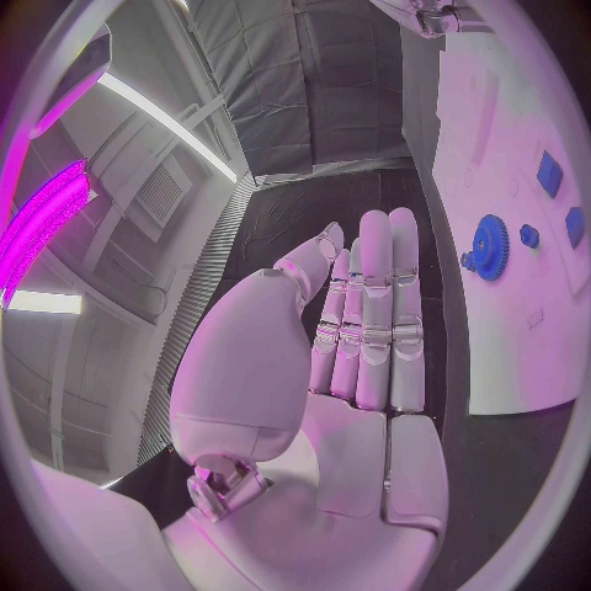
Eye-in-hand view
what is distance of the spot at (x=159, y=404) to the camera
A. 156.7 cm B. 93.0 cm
B.
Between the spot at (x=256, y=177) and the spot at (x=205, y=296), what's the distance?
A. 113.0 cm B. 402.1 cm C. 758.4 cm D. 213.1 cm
A.
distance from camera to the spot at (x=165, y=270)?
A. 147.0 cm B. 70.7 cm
A.
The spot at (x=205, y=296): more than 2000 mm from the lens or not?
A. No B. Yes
A.
